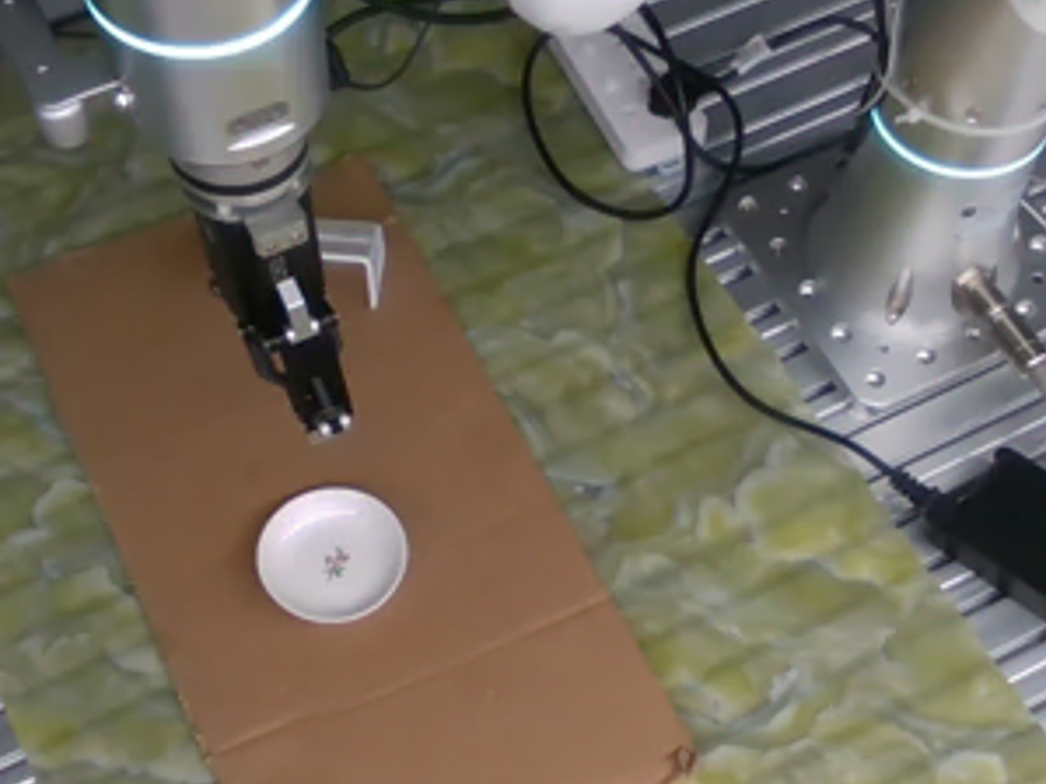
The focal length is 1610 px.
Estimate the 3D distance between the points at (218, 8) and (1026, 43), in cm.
54.0
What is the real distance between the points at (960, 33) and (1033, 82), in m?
0.06
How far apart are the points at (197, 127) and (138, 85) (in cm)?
3.1
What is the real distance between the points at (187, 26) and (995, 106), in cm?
57.1
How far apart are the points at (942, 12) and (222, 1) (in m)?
0.52
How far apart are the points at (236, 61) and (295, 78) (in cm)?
3.5
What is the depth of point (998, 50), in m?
0.99
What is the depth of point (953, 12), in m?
0.99
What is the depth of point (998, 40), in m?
0.99
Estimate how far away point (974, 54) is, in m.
1.00
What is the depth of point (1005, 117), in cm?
104.5
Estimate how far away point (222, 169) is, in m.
0.76
